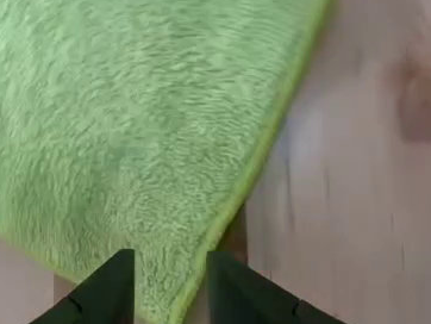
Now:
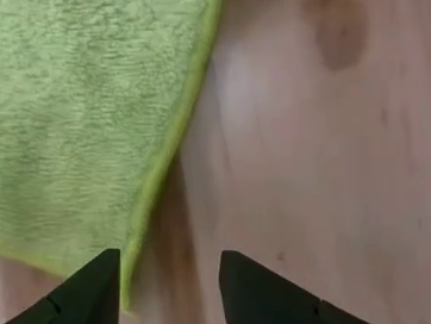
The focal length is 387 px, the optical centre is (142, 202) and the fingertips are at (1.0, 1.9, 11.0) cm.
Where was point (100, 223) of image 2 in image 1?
[161, 260]
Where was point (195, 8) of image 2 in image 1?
[279, 68]
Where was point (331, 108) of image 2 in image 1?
[403, 179]
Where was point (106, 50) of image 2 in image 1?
[186, 96]
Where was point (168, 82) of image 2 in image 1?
[243, 134]
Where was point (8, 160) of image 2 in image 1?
[79, 186]
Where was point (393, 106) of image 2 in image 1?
out of view
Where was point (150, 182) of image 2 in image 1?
[215, 228]
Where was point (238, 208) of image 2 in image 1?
[298, 263]
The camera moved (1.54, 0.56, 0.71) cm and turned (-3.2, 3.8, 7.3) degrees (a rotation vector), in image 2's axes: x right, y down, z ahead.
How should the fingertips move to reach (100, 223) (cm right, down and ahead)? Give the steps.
Same point in image 1: (161, 260)
Lens distortion: small
With the camera's turn undone = (161, 260) rotated by (3.2, -3.8, -7.3) degrees = (141, 237)
Shift in x = 141 - 100 = 41 px
Pixels from centre = 141 - 142 = -1 px
Depth = (focal length * move right - pixels from centre * move ahead) / shift = (387 * 1.54 - (-1) * 0.71) / 41 = (595.98 - (-0.71)) / 41 = 596.69 / 41 = 14.6 cm
Right of the camera = (x - centre x) * depth / focal length = (100 - 142) * 14.6 / 387 = -1.6 cm
Down from the camera = (y - centre y) * depth / focal length = (223 - 202) * 14.6 / 387 = 0.8 cm
Offset = (right, down, depth) - fingertips = (-1.6, 0.8, 14.6) - (1.0, 1.9, 11.0) = (-2.6, -1.1, 3.6) cm
Between the fingers? no
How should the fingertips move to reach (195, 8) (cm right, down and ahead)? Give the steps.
Same point in image 1: (279, 68)
Lens distortion: small
With the camera's turn undone = (279, 68) rotated by (3.2, -3.8, -7.3) degrees = (234, 31)
Shift in x = 234 - 195 = 39 px
Pixels from centre = 234 - 142 = 92 px
Depth = (focal length * move right - pixels from centre * move ahead) / shift = (387 * 1.54 - 92 * 0.71) / 39 = (595.98 - 65.32) / 39 = 530.66 / 39 = 13.6 cm
Right of the camera = (x - centre x) * depth / focal length = (195 - 142) * 13.6 / 387 = 1.9 cm
Down from the camera = (y - centre y) * depth / focal length = (8 - 202) * 13.6 / 387 = -6.8 cm
Offset = (right, down, depth) - fingertips = (1.9, -6.8, 13.6) - (1.0, 1.9, 11.0) = (0.9, -8.7, 2.6) cm
Between the fingers? no
